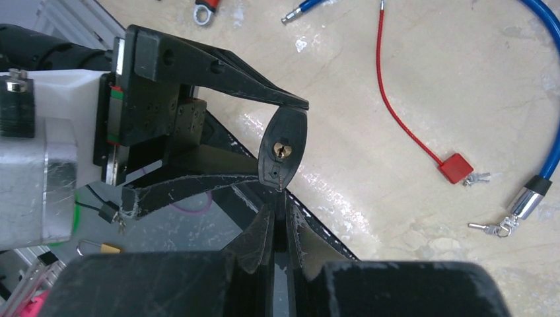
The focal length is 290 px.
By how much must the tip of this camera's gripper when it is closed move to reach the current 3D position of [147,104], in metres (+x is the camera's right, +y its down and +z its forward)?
(-0.074, -0.058, 0.009)

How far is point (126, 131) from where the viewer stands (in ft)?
0.482

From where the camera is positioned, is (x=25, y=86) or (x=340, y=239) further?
(x=340, y=239)

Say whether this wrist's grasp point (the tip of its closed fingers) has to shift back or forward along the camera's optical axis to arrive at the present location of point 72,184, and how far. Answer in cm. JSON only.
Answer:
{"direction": "back", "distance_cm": 4.6}

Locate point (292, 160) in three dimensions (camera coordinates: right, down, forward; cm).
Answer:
(0.5, -0.1, 19.6)

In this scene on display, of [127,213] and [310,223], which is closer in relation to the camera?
[127,213]

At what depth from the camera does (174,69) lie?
0.145 m

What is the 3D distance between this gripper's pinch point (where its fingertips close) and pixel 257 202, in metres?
0.349

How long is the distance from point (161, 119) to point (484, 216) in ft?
1.481

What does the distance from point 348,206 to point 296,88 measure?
204 mm

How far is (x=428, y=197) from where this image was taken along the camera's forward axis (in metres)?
0.428

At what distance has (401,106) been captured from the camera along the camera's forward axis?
1.352 feet

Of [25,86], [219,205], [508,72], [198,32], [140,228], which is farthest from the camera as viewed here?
[140,228]

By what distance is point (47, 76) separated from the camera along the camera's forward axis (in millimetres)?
120

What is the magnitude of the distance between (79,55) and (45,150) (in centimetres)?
11.3

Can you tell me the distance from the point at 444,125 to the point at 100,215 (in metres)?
0.628

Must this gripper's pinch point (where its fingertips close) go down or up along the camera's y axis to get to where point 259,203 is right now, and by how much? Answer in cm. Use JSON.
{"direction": "down", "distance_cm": 4.3}

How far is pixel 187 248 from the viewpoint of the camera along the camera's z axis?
0.545 m

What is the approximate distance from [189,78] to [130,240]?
0.534 metres

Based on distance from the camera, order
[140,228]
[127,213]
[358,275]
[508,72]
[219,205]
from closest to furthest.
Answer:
[358,275]
[127,213]
[508,72]
[219,205]
[140,228]

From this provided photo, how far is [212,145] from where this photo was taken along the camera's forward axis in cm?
49.3

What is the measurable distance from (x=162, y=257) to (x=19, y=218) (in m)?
0.100

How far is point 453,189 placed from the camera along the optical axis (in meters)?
0.418

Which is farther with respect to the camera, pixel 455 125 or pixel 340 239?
pixel 340 239

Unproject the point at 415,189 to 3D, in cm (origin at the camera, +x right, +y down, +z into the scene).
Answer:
(19.6, 4.0, 43.1)

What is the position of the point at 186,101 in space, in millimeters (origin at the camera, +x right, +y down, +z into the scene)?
(-70, -43, 203)

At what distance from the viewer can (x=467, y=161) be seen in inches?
15.96
